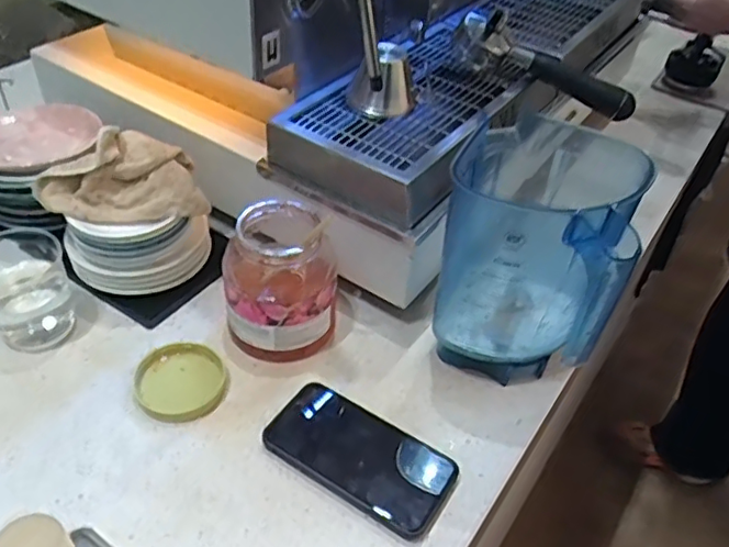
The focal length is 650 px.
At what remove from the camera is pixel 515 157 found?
2.002ft

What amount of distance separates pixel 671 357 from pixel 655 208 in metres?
1.008

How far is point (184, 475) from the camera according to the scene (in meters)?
0.540

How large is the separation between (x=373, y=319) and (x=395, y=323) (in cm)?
2.5

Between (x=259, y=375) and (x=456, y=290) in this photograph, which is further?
(x=259, y=375)

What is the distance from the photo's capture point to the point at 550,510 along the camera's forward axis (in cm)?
129.5

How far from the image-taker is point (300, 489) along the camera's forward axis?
1.754 feet

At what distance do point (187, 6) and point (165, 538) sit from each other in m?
0.459

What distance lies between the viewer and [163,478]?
0.537 metres

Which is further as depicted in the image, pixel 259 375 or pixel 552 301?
pixel 259 375

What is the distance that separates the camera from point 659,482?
4.607ft

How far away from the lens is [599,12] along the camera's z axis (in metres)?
0.898

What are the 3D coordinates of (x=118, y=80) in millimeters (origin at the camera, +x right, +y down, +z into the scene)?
(-280, -219, 738)

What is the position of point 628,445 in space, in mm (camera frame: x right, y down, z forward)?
(582, 379, 1433)

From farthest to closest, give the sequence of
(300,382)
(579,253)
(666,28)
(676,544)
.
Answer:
(676,544) → (666,28) → (300,382) → (579,253)

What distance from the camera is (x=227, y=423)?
1.906 ft

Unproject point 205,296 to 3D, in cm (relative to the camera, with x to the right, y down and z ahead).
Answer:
(-16.8, 2.4, 68.8)

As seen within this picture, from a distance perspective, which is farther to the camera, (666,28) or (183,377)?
(666,28)

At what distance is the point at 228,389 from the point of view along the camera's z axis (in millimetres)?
609

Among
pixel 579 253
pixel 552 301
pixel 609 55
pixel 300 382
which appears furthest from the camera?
pixel 609 55

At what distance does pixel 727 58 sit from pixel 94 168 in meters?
0.935

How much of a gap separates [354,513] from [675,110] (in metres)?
0.823

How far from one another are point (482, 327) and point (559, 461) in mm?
885
